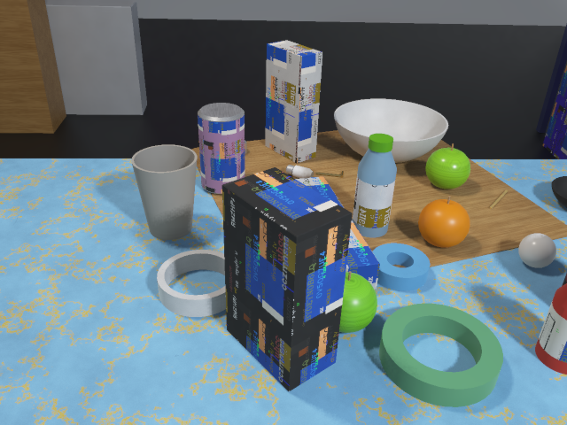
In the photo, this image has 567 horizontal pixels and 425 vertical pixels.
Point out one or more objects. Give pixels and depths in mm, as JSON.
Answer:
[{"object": "bowl", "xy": [392, 123], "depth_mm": 1010}]

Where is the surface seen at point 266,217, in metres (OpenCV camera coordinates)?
(-0.014, 0.004, 0.445)

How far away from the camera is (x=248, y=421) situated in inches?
18.96

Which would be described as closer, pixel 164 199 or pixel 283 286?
pixel 283 286

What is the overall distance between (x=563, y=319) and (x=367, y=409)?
20.3 cm

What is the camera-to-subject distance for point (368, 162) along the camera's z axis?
687 mm

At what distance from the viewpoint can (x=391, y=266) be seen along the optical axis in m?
0.646

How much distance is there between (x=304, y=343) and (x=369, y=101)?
0.622 m

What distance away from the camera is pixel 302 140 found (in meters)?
0.897

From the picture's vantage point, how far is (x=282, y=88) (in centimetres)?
88.1

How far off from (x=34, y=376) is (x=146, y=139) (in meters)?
2.281

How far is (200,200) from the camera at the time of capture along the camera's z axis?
31.65 inches

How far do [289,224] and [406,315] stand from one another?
20.7 centimetres

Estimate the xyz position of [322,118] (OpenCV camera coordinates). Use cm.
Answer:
(21.5, -51.5, 300.3)

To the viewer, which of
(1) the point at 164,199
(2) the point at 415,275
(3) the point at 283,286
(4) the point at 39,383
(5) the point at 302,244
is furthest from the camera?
(1) the point at 164,199

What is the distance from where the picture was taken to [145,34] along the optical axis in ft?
14.576

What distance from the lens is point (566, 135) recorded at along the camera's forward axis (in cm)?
256.0
